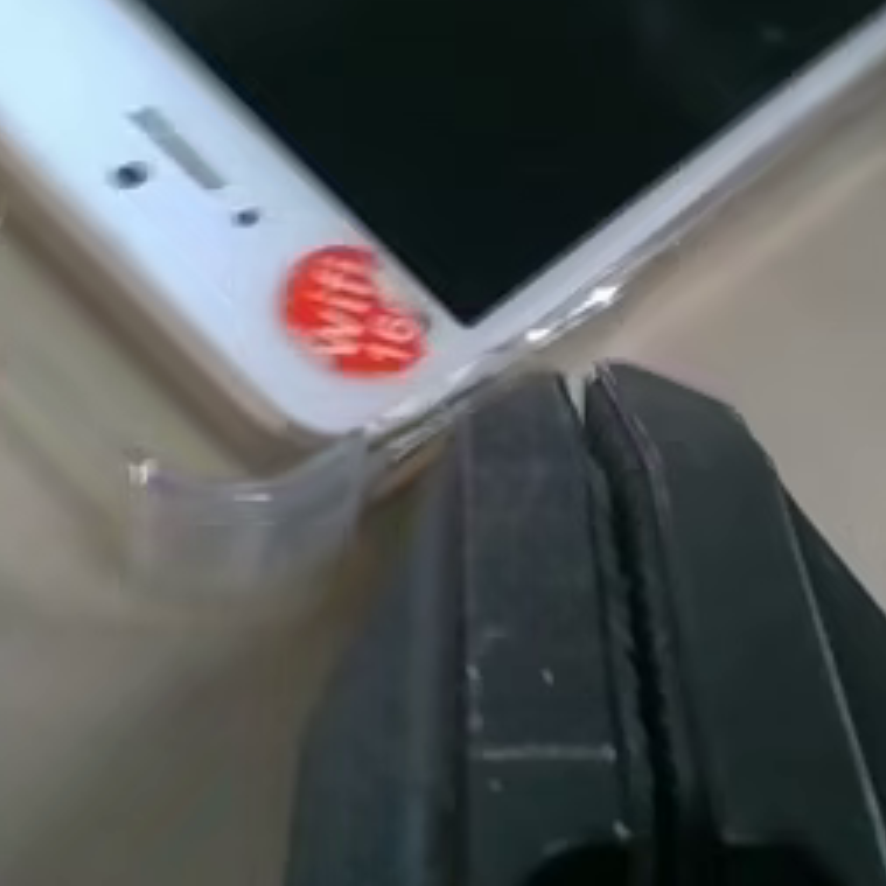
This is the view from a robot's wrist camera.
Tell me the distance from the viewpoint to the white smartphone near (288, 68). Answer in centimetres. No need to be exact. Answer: 12 cm.
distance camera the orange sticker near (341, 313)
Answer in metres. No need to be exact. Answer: 0.11 m.
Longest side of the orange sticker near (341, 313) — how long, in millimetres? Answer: 13 mm.
